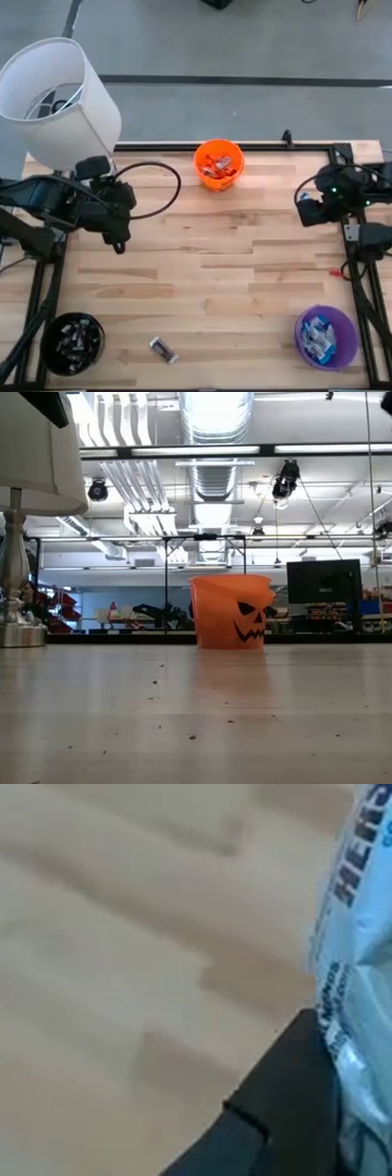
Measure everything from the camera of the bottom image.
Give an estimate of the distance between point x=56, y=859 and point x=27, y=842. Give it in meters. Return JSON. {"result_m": 0.02}
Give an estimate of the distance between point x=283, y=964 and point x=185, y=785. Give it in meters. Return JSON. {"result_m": 0.09}
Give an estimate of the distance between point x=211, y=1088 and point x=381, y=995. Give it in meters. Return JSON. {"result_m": 0.27}
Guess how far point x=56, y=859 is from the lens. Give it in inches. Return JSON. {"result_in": 15}
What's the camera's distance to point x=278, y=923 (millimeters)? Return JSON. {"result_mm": 317}
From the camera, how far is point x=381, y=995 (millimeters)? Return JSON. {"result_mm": 83}
